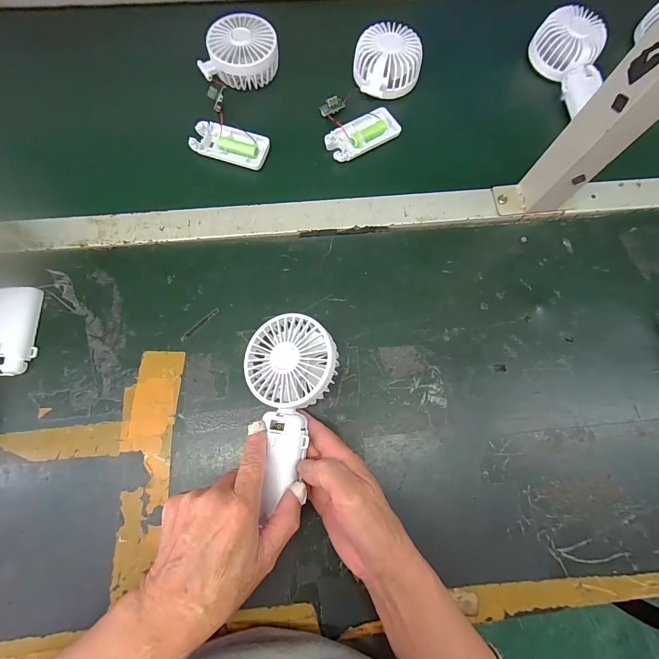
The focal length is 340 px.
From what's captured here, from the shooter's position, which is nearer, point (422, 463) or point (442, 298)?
point (422, 463)

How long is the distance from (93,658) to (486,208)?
20.41 inches

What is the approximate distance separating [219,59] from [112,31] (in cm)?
22.1

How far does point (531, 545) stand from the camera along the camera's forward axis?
314 mm

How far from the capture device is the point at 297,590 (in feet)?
0.986

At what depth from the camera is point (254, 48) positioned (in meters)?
0.427

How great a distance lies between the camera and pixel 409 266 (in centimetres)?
39.5

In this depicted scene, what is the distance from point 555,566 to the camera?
309mm

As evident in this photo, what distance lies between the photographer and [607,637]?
34.65 inches

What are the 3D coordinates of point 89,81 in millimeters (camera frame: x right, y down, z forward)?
(-363, -375, 509)

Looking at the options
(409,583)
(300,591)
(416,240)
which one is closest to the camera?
(409,583)

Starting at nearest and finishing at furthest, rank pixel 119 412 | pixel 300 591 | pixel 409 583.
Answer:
pixel 409 583 → pixel 300 591 → pixel 119 412

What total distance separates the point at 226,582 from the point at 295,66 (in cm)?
59.7

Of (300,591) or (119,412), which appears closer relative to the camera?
(300,591)

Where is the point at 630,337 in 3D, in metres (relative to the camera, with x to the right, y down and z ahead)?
(0.333, 0.008, 0.373)

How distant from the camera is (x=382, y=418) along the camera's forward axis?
0.347m

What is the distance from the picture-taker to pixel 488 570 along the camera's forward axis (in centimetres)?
30.6

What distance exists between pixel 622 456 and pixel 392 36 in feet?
1.808

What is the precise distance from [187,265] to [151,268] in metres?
0.040

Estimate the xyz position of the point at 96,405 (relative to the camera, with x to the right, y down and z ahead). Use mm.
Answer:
(-237, 77, 342)

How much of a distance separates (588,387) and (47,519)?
549 millimetres

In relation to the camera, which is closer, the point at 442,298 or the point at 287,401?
the point at 287,401

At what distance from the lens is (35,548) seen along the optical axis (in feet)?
0.991
